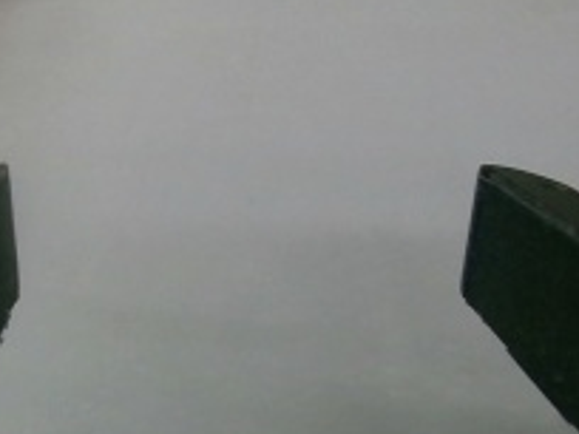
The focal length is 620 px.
The range from the camera to pixel (373, 78) is 0.21 m.
Measured point to point, pixel (373, 78) and pixel (194, 268) are 0.09 m apart.
The range from the camera to pixel (123, 49) is 0.23 m.
The estimated depth of pixel (194, 268) from the camera is 0.16 m.
Along the camera's viewing axis, pixel (123, 344) is 0.14 m out.
Of pixel (282, 197) and pixel (200, 409), the one with the larger depth is pixel (282, 197).
Pixel (214, 265) sits 0.16 m from the camera.
The 3D distance between pixel (123, 49) and pixel (123, 344) comes to 0.13 m.
